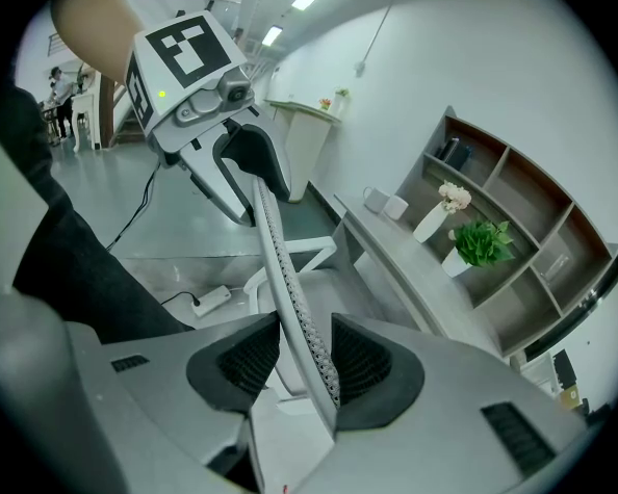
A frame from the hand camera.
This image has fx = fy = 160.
### From the camera, how far is pixel 345,156 (centimetres)? Format: JSON
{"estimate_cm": 115.4}

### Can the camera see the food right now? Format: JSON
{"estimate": false}

